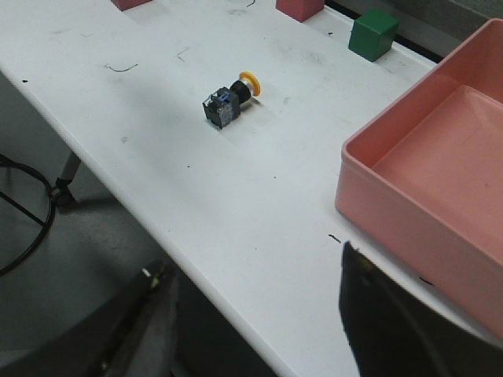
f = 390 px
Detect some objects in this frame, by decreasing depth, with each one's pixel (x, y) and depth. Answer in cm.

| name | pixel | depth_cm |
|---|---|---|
| green cube | [373, 33] | 55.7 |
| pink plastic bin | [424, 177] | 45.9 |

